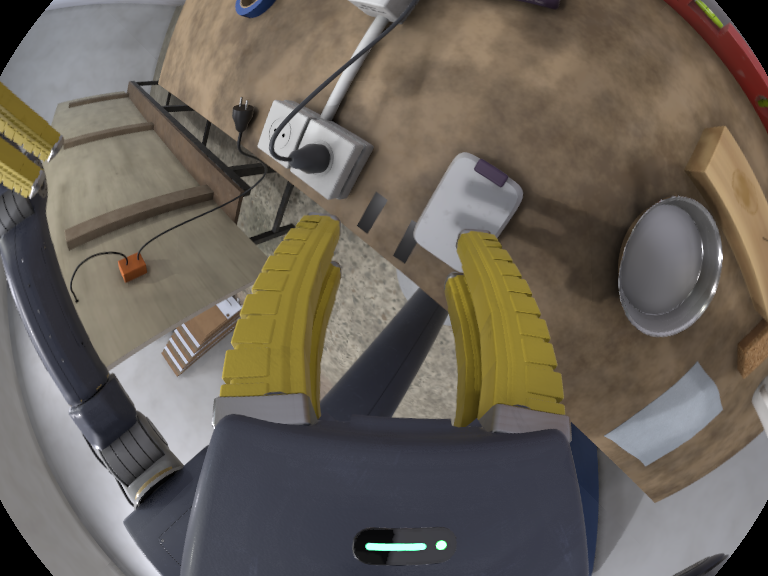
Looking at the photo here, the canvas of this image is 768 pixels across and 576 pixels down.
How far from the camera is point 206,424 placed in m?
1.80

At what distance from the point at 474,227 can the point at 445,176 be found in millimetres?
57

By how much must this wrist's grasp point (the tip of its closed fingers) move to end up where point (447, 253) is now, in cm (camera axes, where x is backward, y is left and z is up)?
(-11.9, -5.8, 1.9)

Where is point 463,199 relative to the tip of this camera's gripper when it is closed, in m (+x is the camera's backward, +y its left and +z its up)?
(-0.089, -0.069, 0.068)

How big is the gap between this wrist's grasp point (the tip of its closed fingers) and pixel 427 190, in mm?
170

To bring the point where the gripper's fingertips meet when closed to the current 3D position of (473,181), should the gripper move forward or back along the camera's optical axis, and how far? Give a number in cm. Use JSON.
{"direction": "forward", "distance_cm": 7.8}

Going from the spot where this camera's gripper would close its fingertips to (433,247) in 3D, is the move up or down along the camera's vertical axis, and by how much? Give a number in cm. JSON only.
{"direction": "up", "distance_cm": 2.6}

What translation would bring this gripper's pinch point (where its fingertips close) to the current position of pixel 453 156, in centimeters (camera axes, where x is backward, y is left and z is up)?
(-10.7, -6.7, 12.5)

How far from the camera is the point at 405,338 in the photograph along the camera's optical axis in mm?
674

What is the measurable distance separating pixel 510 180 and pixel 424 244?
110mm

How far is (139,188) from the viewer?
68.2 cm

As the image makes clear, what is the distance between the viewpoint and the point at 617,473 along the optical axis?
2.589ft

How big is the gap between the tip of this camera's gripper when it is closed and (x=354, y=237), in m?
1.30

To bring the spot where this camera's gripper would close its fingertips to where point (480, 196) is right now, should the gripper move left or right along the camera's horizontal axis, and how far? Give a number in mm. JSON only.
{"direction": "right", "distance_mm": 83}

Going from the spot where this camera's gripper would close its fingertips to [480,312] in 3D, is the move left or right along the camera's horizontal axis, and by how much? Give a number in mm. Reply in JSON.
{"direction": "right", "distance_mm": 31}

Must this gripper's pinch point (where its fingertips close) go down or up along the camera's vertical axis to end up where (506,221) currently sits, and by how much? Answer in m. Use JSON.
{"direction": "up", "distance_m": 0.047}

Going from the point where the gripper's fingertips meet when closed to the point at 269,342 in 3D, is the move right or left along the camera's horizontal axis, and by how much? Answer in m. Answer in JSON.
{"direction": "left", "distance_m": 0.040}

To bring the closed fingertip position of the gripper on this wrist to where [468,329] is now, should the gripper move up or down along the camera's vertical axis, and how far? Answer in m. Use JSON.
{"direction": "down", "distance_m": 0.036}

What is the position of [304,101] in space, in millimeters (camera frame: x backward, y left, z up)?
(-192, 72, 170)

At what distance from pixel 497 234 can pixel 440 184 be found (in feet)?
0.24
